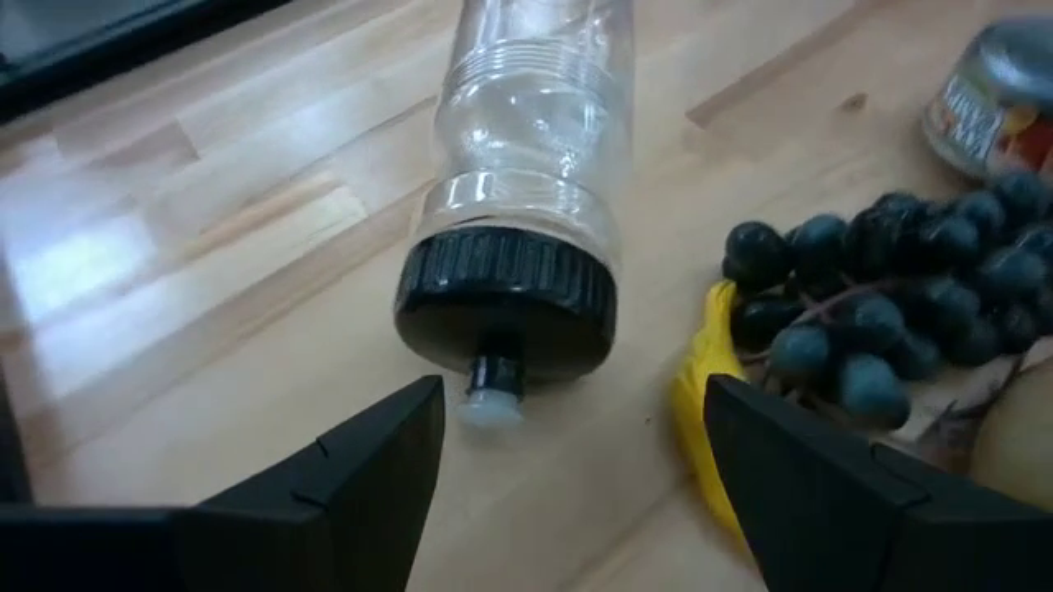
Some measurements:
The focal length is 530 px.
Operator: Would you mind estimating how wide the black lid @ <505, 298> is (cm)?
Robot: 6.0cm
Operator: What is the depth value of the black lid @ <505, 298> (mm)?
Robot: 136mm
